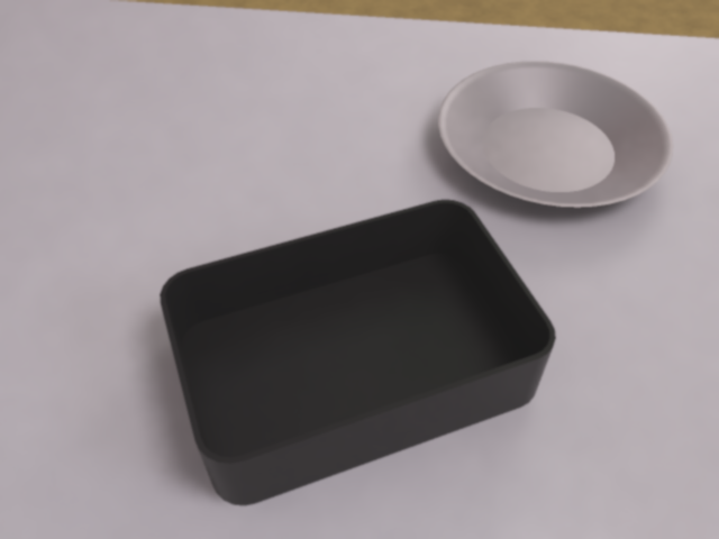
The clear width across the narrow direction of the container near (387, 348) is 13 cm.
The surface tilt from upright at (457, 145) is 59°.
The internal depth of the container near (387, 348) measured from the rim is 5 cm.
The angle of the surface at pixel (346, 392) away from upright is 90°.
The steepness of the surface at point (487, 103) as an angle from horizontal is 31°.
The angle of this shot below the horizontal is 50°.
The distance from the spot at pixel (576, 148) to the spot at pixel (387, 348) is 25 cm.
